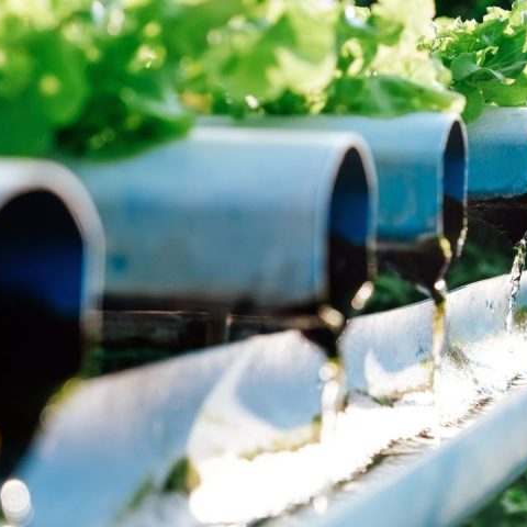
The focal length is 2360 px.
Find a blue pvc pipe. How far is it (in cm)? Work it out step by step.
Position in the image: (238, 222)
Endpoints: (104, 228), (372, 213)
Span in the image = sqrt((372 - 104)^2 + (228 - 213)^2) = 268 px
True span ≈ 9.0 cm
Distance = focal length * true span / span in the image = 2360 * 9.0 / 268 = 79.3 cm
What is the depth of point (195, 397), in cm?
85.8
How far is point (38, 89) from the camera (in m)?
0.790
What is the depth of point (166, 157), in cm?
80.9
